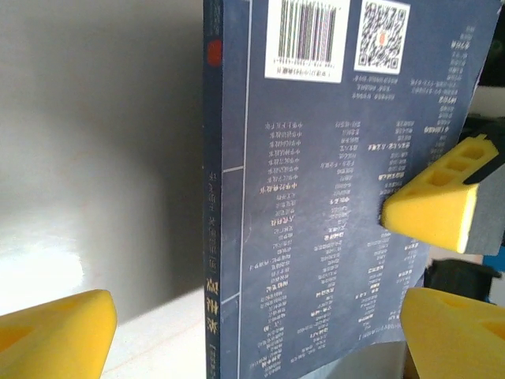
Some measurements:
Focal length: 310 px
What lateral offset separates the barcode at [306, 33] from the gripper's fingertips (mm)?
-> 15 millimetres to the right.
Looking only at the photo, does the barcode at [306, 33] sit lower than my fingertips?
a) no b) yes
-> a) no
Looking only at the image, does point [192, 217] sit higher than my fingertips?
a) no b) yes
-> b) yes
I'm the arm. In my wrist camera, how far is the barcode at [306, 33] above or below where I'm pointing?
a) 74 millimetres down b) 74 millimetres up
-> b) 74 millimetres up
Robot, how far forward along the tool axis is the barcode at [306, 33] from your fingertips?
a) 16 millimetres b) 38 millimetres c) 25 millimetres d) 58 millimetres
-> b) 38 millimetres
